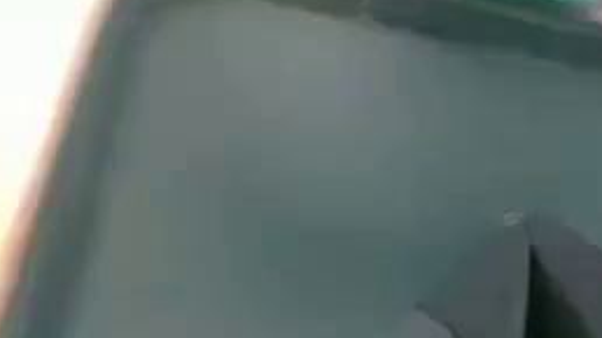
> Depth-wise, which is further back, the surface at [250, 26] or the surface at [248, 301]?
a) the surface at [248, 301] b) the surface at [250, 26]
b
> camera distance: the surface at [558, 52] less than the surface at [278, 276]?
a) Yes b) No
b
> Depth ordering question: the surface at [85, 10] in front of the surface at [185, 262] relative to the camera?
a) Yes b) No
b
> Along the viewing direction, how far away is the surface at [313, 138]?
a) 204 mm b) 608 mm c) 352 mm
c
